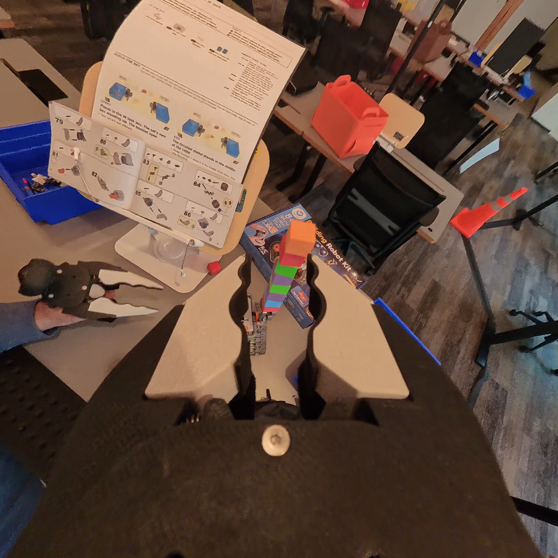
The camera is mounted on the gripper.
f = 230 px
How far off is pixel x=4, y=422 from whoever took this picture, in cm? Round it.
about 38cm
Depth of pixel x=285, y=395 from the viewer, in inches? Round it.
about 21in
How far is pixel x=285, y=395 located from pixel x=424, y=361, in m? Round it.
about 0.53m
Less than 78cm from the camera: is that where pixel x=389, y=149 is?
no
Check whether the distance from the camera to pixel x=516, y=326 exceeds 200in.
no
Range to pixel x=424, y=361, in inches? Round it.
about 3in
